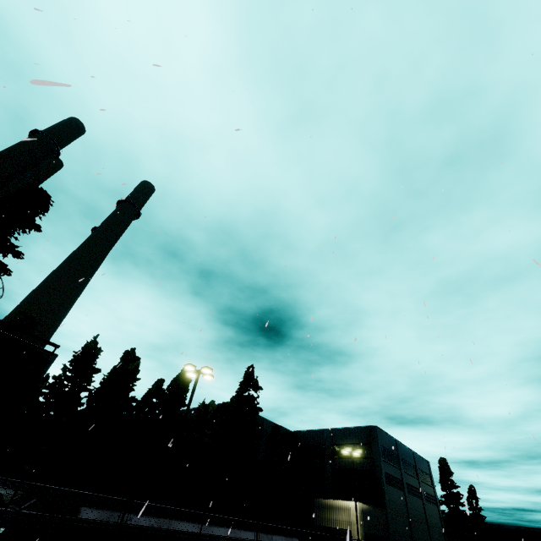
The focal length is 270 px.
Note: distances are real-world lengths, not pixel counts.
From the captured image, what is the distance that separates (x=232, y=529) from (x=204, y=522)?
133 cm

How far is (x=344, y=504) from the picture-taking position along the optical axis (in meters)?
31.7

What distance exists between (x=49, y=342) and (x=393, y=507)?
47876 millimetres

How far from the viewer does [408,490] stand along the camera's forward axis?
4266cm

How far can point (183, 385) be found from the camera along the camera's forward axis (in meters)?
33.4

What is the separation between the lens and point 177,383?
3400 centimetres

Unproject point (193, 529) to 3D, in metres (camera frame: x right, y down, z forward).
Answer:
(-2.67, 8.95, 9.34)

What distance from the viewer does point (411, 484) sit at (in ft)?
145

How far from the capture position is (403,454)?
46.4 meters

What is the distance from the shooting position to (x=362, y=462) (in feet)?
132

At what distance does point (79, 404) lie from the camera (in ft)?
108

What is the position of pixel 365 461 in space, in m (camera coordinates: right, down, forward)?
(14.04, 28.14, 39.94)

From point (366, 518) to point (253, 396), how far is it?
68.0 feet

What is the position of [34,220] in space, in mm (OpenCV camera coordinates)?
(-16213, -3451, 18562)

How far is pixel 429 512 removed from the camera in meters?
45.8

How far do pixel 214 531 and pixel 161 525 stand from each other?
228 centimetres
